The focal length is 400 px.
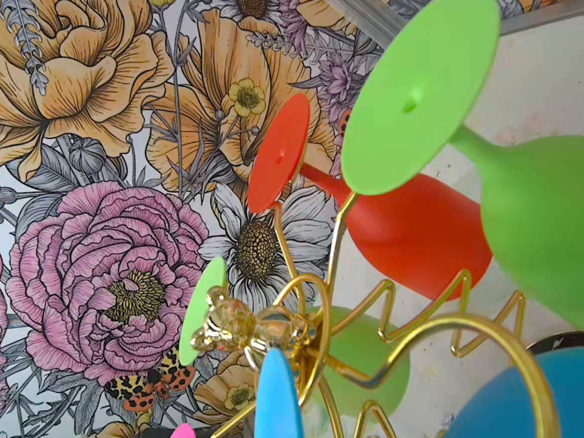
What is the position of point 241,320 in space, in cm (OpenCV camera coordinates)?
(-2.2, 4.2, 17.3)

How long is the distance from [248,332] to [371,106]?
0.10m

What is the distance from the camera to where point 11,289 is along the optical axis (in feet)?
2.08

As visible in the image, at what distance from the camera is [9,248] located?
623 millimetres

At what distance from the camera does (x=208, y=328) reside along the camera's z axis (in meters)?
0.17

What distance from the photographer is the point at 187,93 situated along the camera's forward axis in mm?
678

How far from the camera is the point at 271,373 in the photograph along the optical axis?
11.8 cm

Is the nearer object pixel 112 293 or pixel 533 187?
pixel 533 187

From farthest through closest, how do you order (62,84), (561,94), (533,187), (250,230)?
(250,230)
(62,84)
(561,94)
(533,187)

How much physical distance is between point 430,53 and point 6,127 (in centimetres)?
64.7

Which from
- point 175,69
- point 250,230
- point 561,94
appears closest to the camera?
point 561,94

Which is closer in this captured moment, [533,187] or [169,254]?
[533,187]

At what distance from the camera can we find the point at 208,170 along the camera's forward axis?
27.91 inches

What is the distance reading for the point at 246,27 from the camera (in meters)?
0.69

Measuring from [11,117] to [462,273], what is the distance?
63.9 cm

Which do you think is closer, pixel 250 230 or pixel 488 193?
pixel 488 193

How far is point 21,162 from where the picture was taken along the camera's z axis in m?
0.61

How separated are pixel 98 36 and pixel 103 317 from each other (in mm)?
413

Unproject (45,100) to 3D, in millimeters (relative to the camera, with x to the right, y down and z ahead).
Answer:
(-357, -156, 612)

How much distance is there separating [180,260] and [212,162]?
0.556 feet

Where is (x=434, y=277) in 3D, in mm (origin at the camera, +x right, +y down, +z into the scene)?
(101, 40, 279)

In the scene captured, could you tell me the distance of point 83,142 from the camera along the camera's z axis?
0.64 m

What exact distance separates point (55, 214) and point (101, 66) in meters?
0.22
